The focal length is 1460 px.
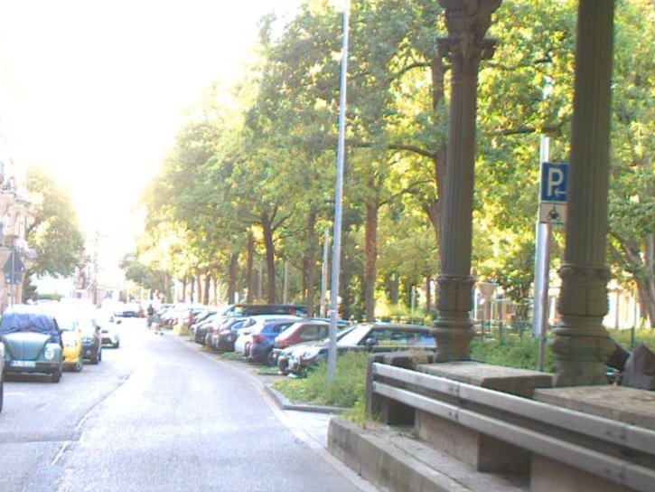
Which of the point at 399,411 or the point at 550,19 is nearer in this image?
the point at 399,411

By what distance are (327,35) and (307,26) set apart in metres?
0.48

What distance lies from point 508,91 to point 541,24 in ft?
4.75

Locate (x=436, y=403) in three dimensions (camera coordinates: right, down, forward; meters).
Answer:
(0.93, 1.29, 12.68)

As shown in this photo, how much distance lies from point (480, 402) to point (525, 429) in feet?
3.76

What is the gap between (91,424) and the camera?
2005cm

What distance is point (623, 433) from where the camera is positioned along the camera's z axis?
7.81 metres

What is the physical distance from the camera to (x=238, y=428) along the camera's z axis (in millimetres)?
19859

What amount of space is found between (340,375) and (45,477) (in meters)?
13.2

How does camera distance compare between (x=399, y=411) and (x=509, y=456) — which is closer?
(x=509, y=456)

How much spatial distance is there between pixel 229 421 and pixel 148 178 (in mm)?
43107

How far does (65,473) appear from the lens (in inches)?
544

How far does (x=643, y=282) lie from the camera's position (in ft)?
163

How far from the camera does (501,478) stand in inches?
430

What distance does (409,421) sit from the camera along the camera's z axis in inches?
608

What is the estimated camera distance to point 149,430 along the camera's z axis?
1920 cm

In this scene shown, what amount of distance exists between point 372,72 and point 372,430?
1283 centimetres

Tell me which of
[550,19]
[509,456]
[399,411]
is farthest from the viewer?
[550,19]

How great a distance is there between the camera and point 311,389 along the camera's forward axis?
84.6 ft

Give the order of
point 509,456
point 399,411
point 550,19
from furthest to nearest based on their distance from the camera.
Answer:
point 550,19 > point 399,411 > point 509,456

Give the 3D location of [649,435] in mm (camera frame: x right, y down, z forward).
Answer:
(1586, 901, 7460)

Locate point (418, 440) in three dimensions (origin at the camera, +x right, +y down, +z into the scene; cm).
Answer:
(85, 175, 1383)
